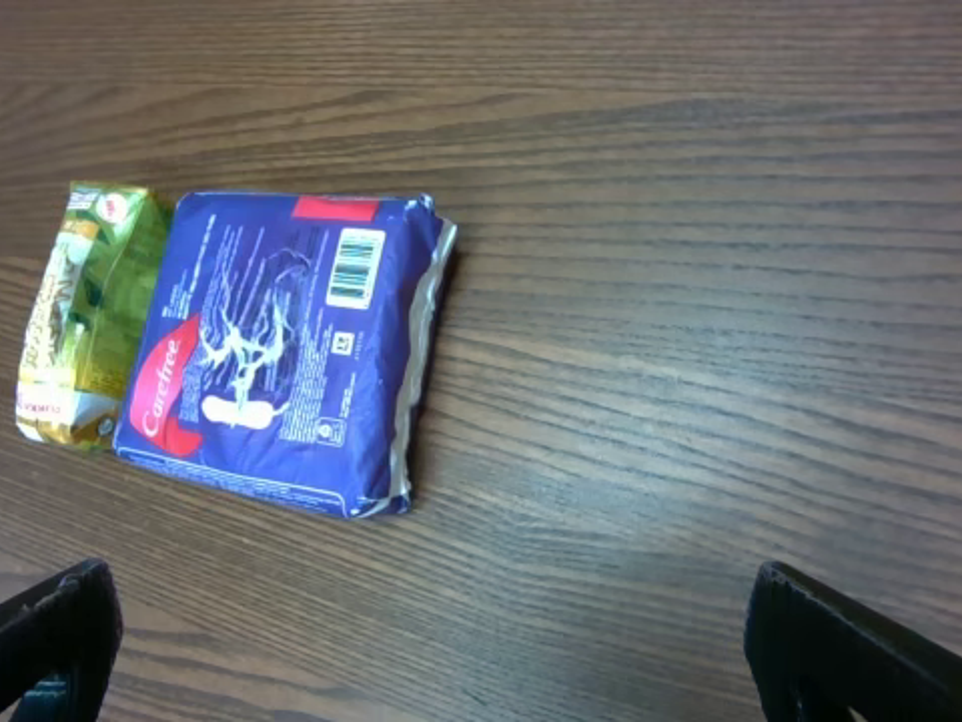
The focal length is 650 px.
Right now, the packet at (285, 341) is 17.7 cm from the gripper tips.
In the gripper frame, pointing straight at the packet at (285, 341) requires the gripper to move down.
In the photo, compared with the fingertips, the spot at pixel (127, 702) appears lower.
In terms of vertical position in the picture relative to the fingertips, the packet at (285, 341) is further up.
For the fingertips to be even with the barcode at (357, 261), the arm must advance 17.8 cm.
